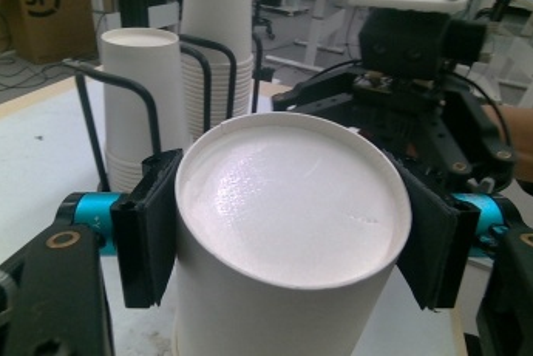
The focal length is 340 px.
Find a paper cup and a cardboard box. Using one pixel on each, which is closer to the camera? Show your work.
Paper cup: at (292, 197), depth: about 8.3 cm
Cardboard box: at (47, 8), depth: about 215.3 cm
Compare the depths: 8.3 < 215.3
Answer: paper cup
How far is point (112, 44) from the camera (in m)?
0.224
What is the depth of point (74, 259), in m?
0.062
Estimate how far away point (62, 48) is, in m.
2.330
